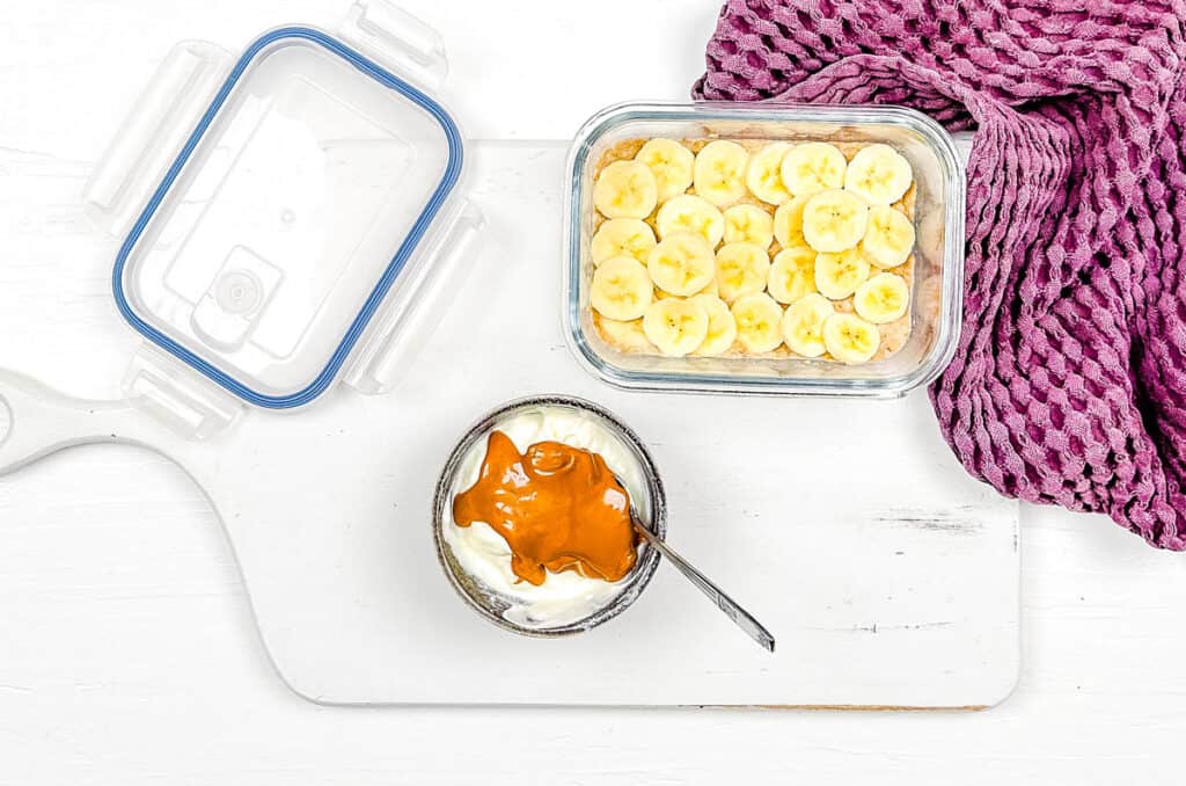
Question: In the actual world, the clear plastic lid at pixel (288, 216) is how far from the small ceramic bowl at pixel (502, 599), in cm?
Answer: 24.3 cm

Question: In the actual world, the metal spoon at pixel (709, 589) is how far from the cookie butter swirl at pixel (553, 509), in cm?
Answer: 8.6 cm

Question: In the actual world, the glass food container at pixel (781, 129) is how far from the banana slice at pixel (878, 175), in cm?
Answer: 5.5 cm

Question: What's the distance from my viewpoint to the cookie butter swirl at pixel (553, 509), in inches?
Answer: 33.2 in

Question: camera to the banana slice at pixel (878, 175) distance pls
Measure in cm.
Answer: 86.6 cm

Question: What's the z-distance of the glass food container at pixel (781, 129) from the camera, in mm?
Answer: 877 mm

